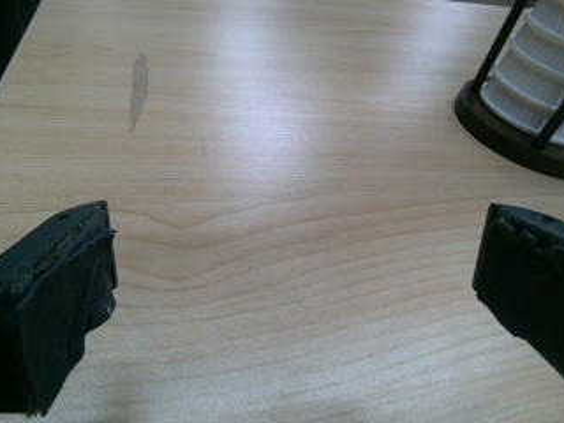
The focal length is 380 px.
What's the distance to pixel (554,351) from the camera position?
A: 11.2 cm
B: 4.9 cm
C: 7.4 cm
C
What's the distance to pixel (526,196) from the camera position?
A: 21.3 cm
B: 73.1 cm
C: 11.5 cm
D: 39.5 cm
A
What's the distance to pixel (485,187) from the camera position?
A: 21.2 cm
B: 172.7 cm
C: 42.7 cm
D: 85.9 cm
A
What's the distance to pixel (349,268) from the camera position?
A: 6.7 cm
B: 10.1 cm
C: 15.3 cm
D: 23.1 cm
C
